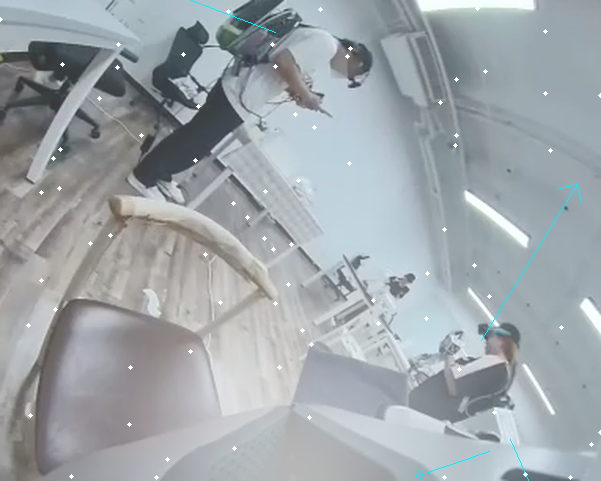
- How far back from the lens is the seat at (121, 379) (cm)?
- Somewhere near 31.6cm.
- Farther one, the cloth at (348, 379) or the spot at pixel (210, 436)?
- The cloth at (348, 379).
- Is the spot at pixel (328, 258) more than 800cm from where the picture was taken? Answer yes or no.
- No.
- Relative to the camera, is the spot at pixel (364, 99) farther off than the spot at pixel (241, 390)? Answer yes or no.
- Yes.
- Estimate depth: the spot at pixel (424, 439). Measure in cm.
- The spot at pixel (424, 439) sits about 5.9cm away.
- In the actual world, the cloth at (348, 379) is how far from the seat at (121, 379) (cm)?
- I get 41.8cm.
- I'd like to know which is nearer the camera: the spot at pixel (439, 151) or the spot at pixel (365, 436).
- Pretty sure it's the spot at pixel (365, 436).
